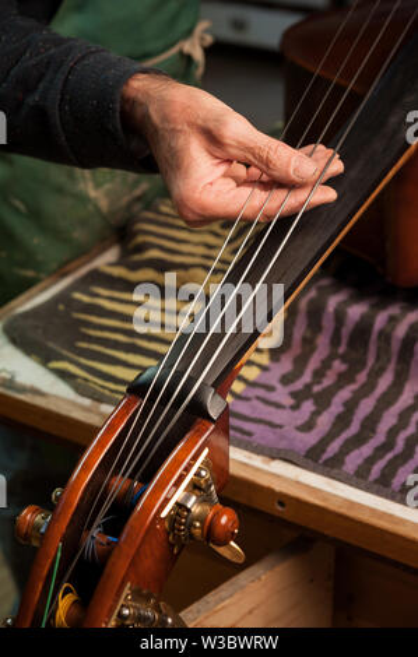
What distance is the surface at x=133, y=530 from the camera at?
about 692 mm
Where along the depth axis is the metal tuning gear at x=204, y=517, counting from the camera?
about 713 mm
What depth does the camera see the surface at x=351, y=189 at?
about 861 mm
camera to the surface at x=318, y=393 distance pls
about 1001 mm
What's the camera's distance to the surface at x=403, y=267?
about 1017 mm
